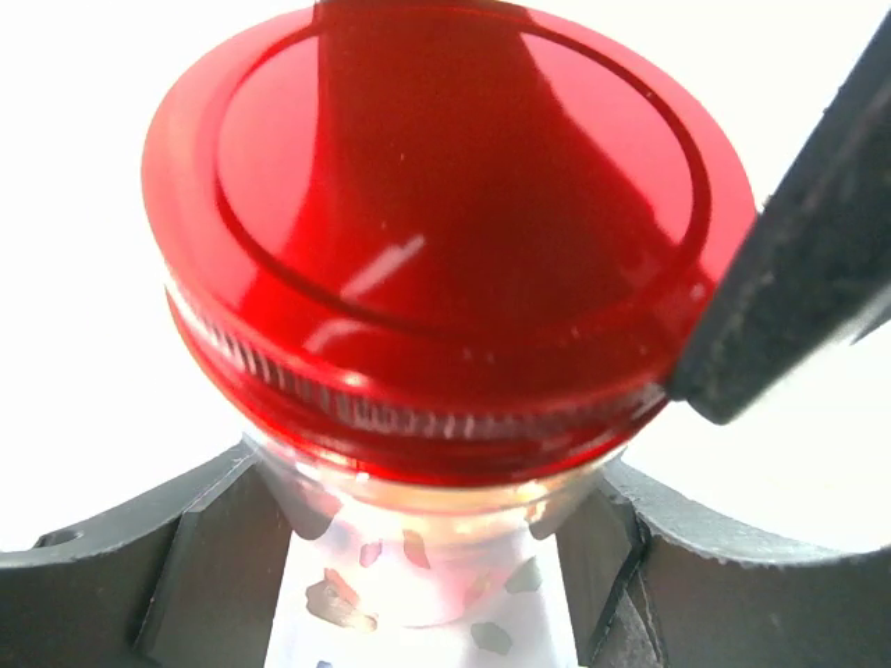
- Distance, please: fingertips to the red lid. Report lengths in millimeters.
- 106 mm
